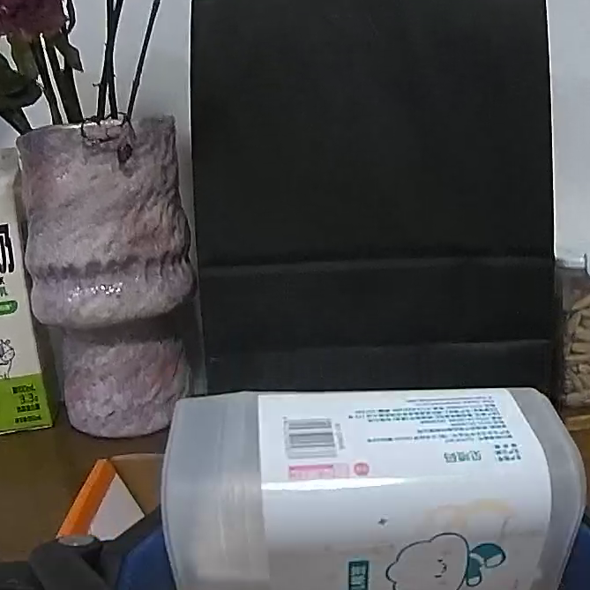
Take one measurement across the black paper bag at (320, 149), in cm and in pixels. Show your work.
Real size ≈ 25.2 cm
Opposite edges: (192, 152), (550, 144)
Apparent size = √((550 − 192)² + (152 − 144)²) = 358 px
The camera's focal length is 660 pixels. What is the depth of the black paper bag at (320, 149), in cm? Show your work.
Depth = focal length × real size ÷ apparent size = 660 × 25.2 ÷ 358 = 46.5 cm
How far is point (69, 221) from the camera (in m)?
0.43
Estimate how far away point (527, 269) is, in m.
0.47
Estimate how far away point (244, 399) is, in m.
0.13
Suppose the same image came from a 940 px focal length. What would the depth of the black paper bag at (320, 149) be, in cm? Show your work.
Depth = focal length × real size ÷ apparent size = 940 × 25.2 ÷ 358 = 66.2 cm
